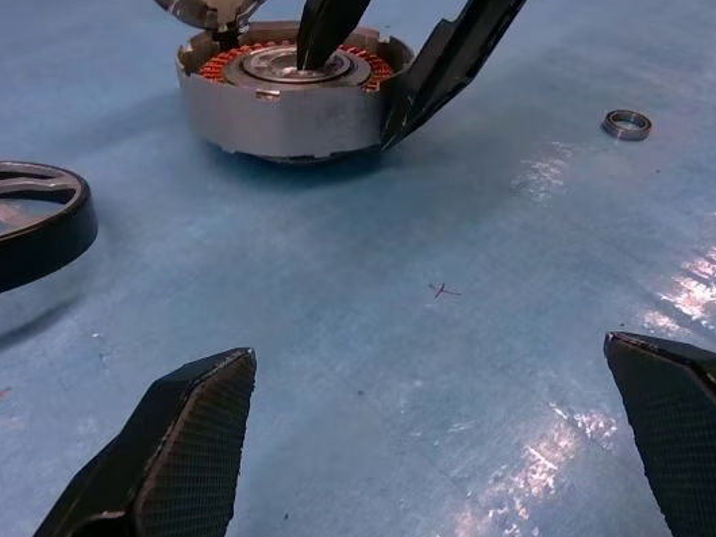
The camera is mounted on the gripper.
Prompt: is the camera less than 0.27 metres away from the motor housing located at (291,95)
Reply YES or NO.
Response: YES

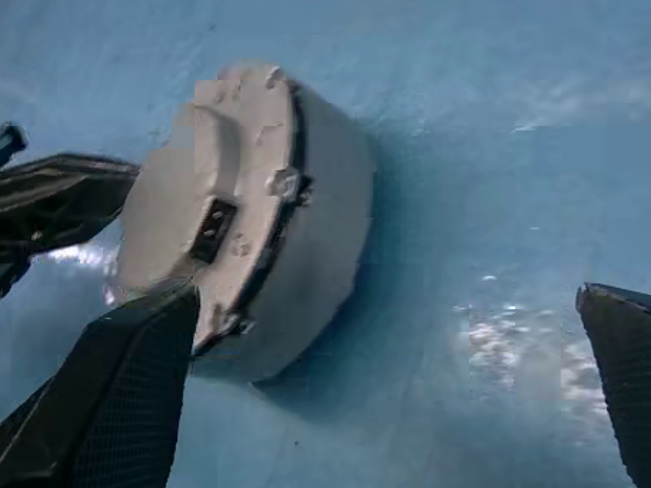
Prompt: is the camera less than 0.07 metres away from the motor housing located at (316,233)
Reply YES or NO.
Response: NO

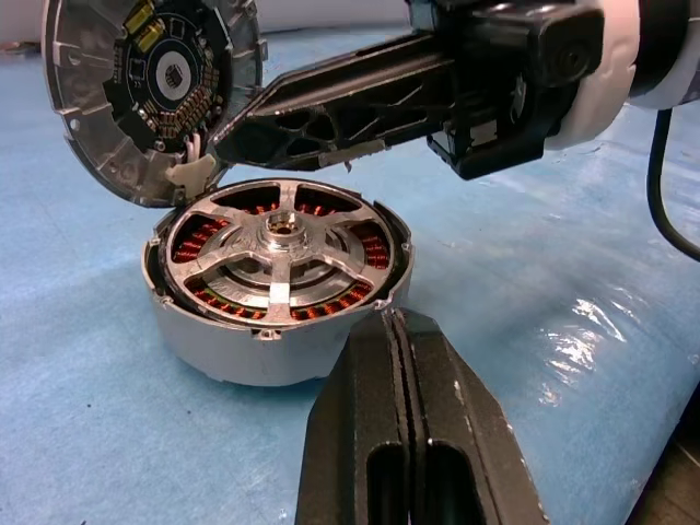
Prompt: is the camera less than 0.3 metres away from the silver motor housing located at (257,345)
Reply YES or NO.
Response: YES

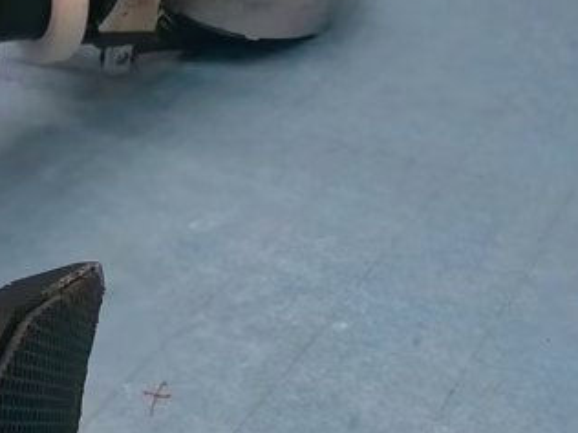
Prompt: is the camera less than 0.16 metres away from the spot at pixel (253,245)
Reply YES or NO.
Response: NO

